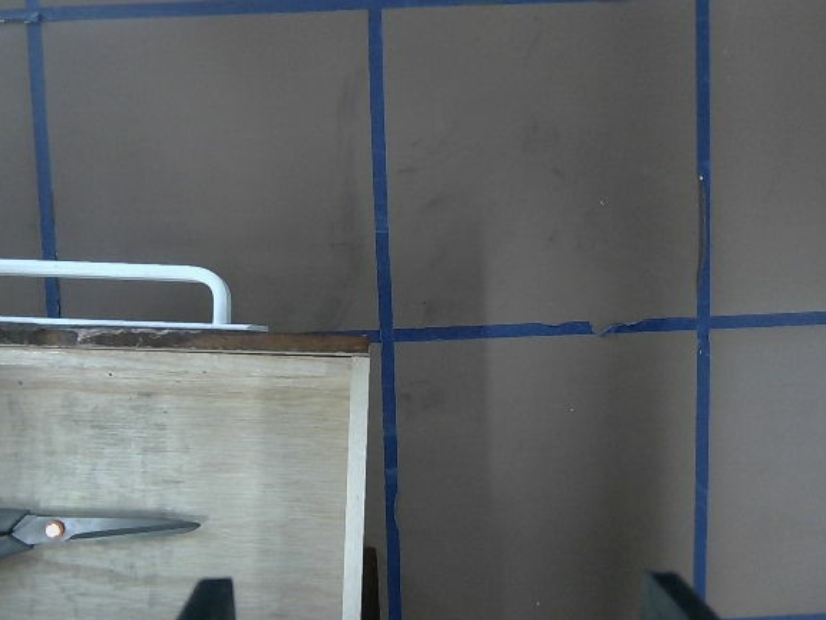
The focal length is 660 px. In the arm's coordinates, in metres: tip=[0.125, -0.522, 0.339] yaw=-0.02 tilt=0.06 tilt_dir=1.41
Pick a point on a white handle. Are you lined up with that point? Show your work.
White handle: pixel (81, 269)
Where the gripper would land: (397, 405)
Gap right in the image ≈ -0.167 m
Gap up in the image ≈ 0.093 m
Image right, in the arm's axes = (cos(yaw), sin(yaw)) = (cos(-0.02), sin(-0.02)) = (1.000, -0.020)
Image up, in the arm's axes = (-sin(yaw), cos(yaw)) = (0.020, 1.000)
Move = gap right · image right + gap up · image up = -0.167 · (1.000, -0.020) + 0.093 · (0.020, 1.000) = (-0.165, 0.096) m
Target = tip + move = (0.125, -0.522) + (-0.165, 0.096) = (-0.040, -0.426) m
Distance to move = √((-0.165)² + 0.096²) = 0.191 m
Lined up (within 0.02 m)? 0.191 ≥ 0.02, so no
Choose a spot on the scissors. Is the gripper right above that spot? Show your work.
Scissors: pixel (38, 530)
Where the gripper would land: (397, 405)
Gap right in the image ≈ -0.203 m
Gap up in the image ≈ -0.049 m
Image right, in the arm's axes = (cos(yaw), sin(yaw)) = (cos(-0.02), sin(-0.02)) = (1.000, -0.020)
Image up, in the arm's axes = (-sin(yaw), cos(yaw)) = (0.020, 1.000)
Move = gap right · image right + gap up · image up = -0.203 · (1.000, -0.020) + (-0.049) · (0.020, 1.000) = (-0.204, -0.045) m
Target = tip + move = (0.125, -0.522) + (-0.204, -0.045) = (-0.079, -0.567) m
Distance to move = √((-0.204)² + (-0.045)²) = 0.209 m
Lined up (within 0.02 m)? 0.209 ≥ 0.02, so no
